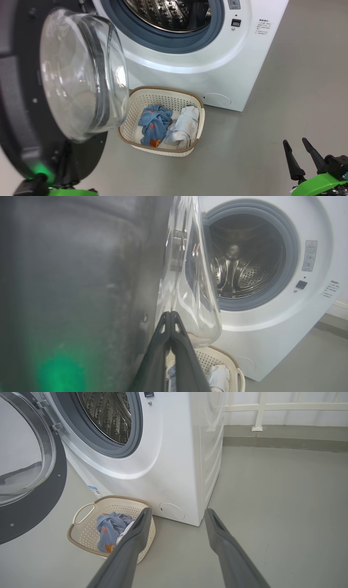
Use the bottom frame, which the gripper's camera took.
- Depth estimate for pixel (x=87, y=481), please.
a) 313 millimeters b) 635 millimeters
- b
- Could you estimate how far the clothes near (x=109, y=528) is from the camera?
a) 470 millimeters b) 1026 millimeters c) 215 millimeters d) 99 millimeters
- a
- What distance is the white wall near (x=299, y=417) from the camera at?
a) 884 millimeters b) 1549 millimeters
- a
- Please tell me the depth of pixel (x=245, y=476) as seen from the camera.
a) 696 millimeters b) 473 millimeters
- a
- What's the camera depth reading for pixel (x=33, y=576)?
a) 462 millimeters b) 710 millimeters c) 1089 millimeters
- a
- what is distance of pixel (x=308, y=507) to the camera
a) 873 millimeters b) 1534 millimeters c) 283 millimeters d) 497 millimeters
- d
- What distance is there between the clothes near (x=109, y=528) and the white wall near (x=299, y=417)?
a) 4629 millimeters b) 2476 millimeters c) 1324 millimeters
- c
